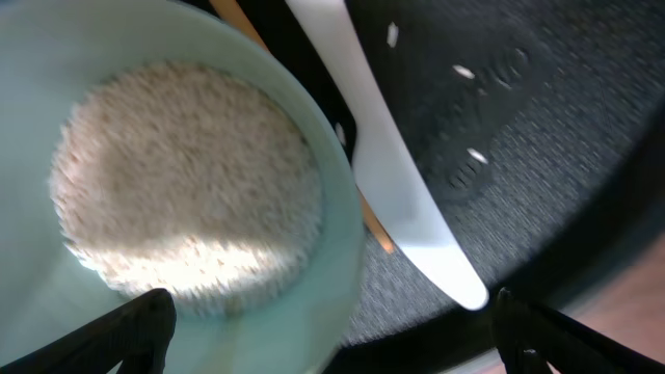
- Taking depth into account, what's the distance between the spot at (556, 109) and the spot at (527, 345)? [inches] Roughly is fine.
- 3 inches.
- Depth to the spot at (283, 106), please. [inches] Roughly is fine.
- 4 inches.
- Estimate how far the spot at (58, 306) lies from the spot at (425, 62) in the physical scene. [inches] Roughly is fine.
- 6 inches.
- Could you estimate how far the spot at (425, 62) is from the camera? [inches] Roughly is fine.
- 5 inches.
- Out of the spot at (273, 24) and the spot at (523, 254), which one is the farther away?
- The spot at (523, 254).
